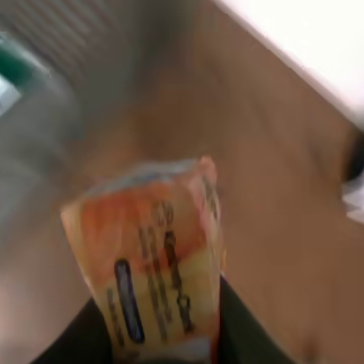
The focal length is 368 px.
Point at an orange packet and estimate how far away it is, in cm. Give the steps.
Location: (149, 255)
Edges: (82, 273), (219, 259)
Size in pixels = sqrt((219 - 82)^2 + (273 - 259)^2) = 138 px
Real size: about 2.5 cm
Distance from the camera = focal length * real size / size in pixels = 368 * 2.5 / 138 = 6.7 cm
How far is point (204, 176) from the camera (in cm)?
8.0
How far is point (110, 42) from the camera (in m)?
0.514
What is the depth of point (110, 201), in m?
0.066
